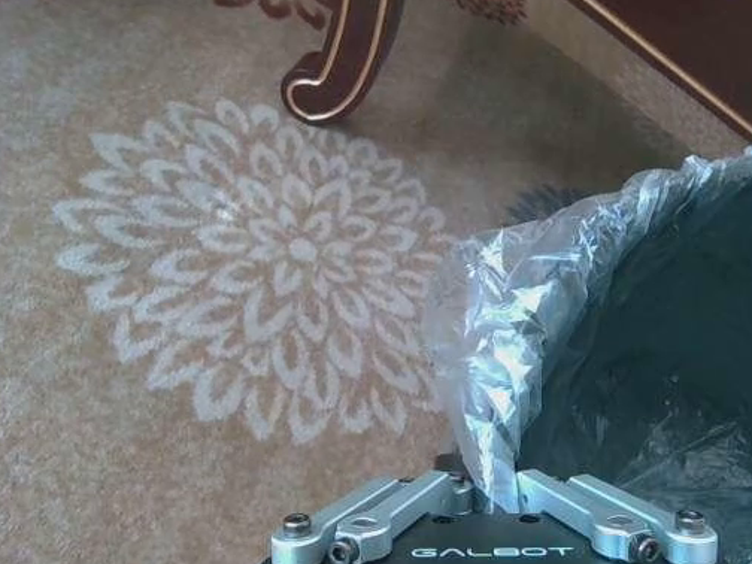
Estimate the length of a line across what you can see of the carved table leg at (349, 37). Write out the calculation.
True span ≈ 7.0 cm
Endpoints: (328, 27), (386, 55)
Apparent span = √((386 - 328)² + (55 - 27)²) = 64 px
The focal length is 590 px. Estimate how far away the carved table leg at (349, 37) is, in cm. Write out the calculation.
Depth = focal length · true span / apparent span = 590 · 7.0 / 64 = 64.5 cm
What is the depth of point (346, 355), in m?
0.611
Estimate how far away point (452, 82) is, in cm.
96.3
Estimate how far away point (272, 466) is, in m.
0.518
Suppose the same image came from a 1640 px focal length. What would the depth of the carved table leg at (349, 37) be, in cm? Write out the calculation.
Depth = focal length · true span / apparent span = 1640 · 7.0 / 64 = 179.4 cm
